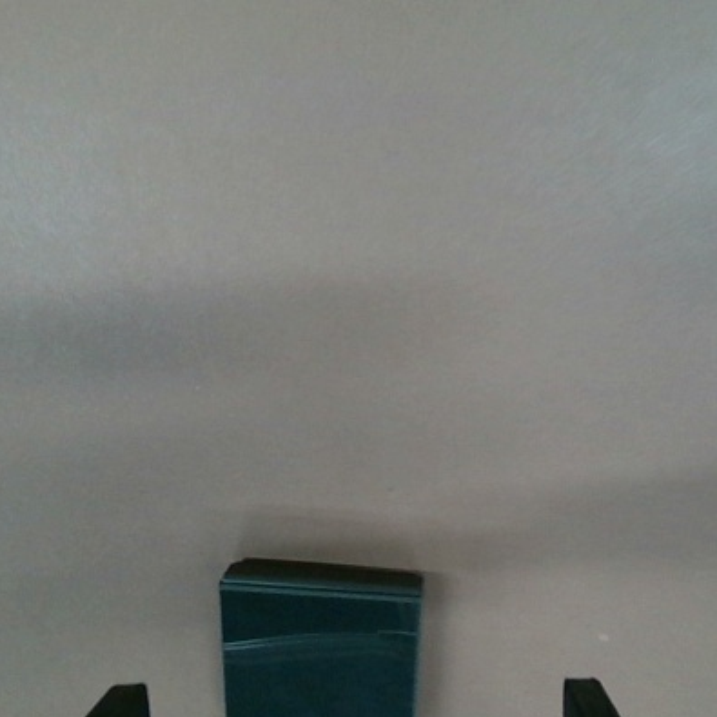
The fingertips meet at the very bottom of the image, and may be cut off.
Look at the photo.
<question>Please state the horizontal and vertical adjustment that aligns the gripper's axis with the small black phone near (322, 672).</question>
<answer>left: 0.02 meters / down: 0.03 meters</answer>
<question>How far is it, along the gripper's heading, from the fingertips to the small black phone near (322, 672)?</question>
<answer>0.08 meters</answer>
